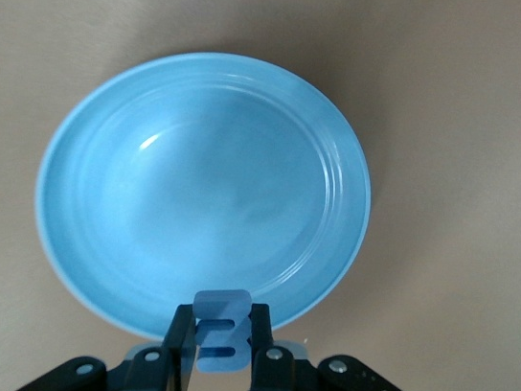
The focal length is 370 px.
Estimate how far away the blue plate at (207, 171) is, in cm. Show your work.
Real span ≈ 19.2 cm
Opposite edges: (37, 208), (368, 178)
Span in the image = √((368 - 37)² + (208 - 178)²) = 332 px
Distance from the camera = focal length · real span / span in the image = 370 · 19.2 / 332 = 21.4 cm
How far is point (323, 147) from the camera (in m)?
0.224
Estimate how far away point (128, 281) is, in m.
0.251
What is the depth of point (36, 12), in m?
0.192
